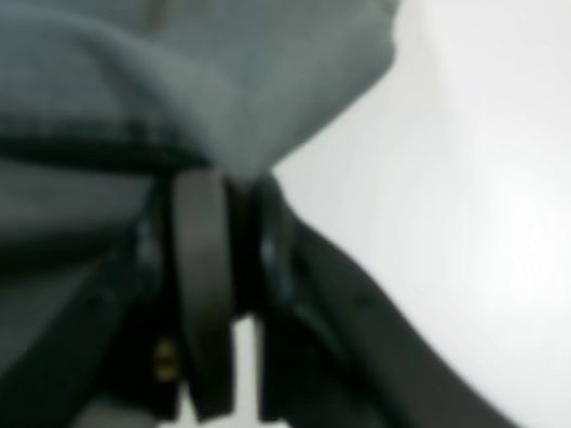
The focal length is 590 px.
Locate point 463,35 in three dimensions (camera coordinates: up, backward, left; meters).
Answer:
(0.053, -0.186, -0.053)

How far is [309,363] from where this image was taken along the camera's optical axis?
0.086m

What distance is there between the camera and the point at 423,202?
19.1 centimetres

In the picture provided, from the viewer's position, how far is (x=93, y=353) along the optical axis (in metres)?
0.071

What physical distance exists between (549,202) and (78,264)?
0.488 feet

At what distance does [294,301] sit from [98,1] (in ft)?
0.347

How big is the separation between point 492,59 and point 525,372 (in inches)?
4.07

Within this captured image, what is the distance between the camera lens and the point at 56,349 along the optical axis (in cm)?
7.2

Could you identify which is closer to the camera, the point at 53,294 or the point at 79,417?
the point at 79,417

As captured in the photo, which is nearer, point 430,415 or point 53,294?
point 430,415

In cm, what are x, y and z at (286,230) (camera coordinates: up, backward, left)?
(-0.3, -9.8, 0.0)

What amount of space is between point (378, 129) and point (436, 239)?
40 millimetres

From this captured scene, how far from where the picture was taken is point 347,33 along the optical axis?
0.162m

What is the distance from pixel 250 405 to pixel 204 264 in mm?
110

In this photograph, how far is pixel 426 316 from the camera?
7.70 inches

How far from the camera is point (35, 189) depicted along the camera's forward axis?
15.4cm

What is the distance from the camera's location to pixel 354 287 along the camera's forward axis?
0.281ft

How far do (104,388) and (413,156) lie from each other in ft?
0.455

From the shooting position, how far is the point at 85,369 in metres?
0.068

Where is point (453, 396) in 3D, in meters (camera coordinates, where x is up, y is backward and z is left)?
(-0.021, -0.067, -0.019)
